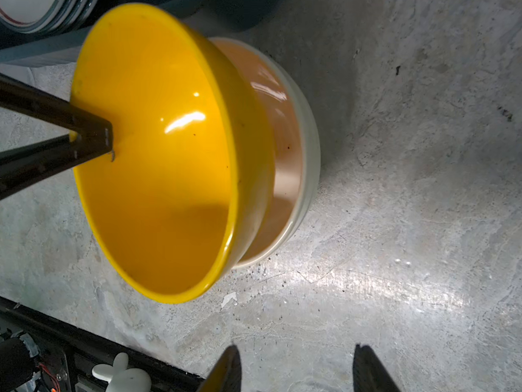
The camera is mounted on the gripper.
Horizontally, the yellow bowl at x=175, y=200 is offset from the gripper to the left.
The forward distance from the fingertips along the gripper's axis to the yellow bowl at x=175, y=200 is 89 millimeters.
